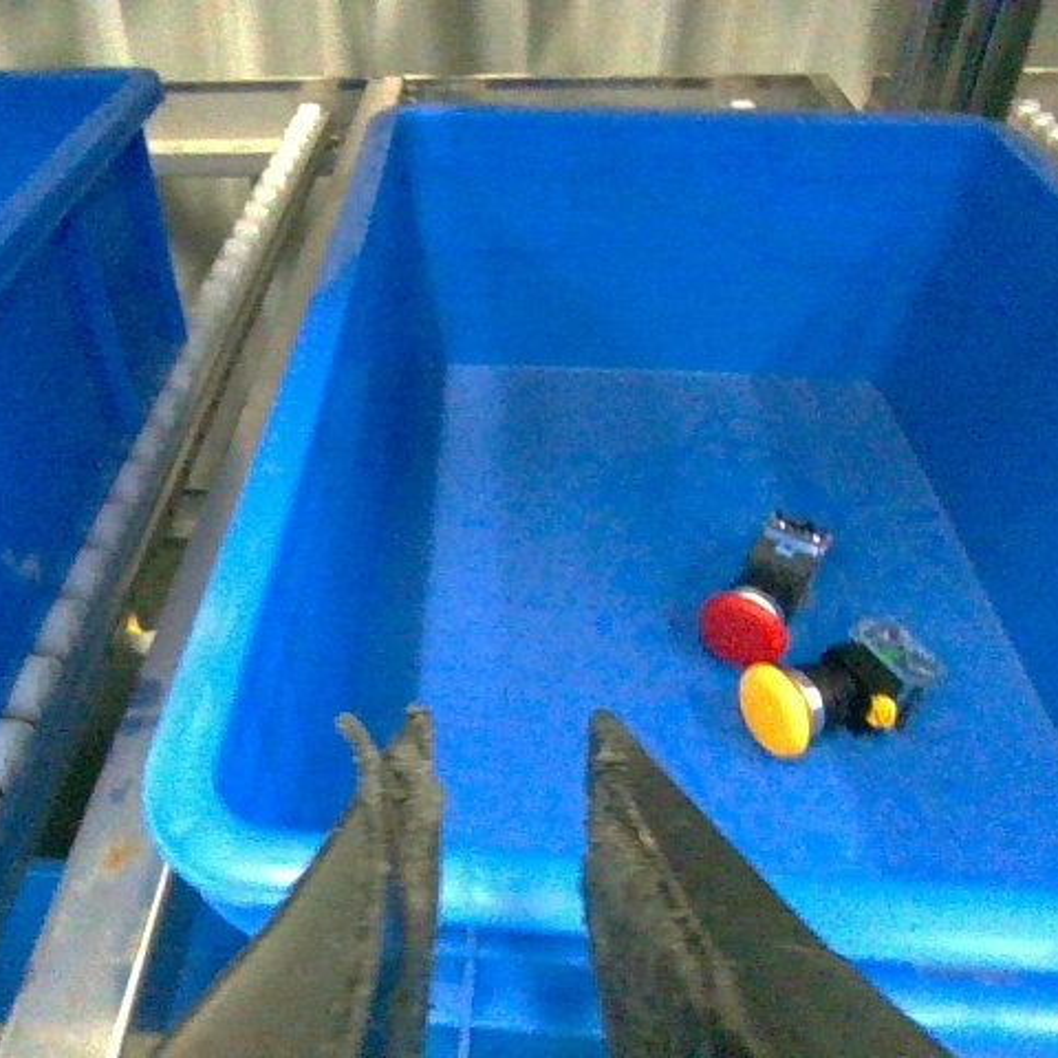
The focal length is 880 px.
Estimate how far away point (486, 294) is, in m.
0.560
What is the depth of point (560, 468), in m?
0.514
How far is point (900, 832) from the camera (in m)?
0.333
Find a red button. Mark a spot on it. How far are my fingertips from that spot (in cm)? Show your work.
Where the fingertips would meet: at (508, 735), depth ≈ 10.0 cm
Red button: at (743, 629), depth ≈ 37.3 cm
Forward = object depth − fingertip depth = 37.3 − 10.0 = 27.3 cm
Right of the fingertips ≈ 12.2 cm
Down from the fingertips ≈ 1.6 cm
Total distance = √(forward² + right² + down²) = √(27.3² + 12.2² + 1.6²) = 29.9 cm
